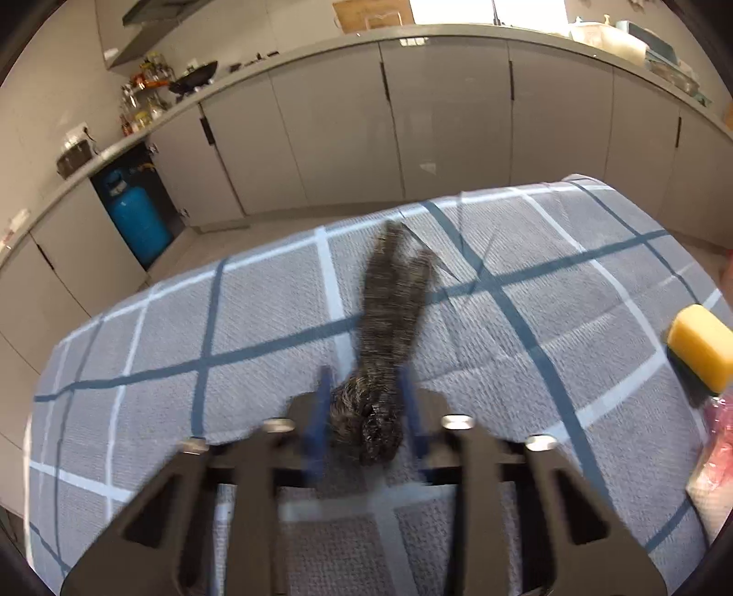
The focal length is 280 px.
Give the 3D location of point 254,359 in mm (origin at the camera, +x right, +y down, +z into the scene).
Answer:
(-71, 38, 173)

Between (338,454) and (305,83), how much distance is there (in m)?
1.095

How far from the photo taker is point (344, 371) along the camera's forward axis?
0.506 ft

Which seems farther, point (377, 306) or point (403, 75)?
point (403, 75)

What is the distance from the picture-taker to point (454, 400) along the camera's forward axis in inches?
5.08

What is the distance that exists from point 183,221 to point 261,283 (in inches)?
63.80

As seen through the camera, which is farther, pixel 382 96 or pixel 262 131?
pixel 262 131

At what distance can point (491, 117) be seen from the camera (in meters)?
0.737

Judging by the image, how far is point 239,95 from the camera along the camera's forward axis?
0.832 metres

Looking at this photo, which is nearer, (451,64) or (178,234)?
(451,64)

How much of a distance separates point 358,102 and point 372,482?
1047mm

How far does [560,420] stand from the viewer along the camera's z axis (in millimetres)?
108

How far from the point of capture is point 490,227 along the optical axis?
0.215 metres

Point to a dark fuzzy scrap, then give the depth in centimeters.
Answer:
(390, 312), 13.5 centimeters

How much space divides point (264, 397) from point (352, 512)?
3.26 inches

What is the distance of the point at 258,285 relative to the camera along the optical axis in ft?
0.727

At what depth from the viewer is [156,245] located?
50.37 inches

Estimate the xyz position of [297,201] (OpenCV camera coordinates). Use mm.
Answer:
(-298, -449, 1199)
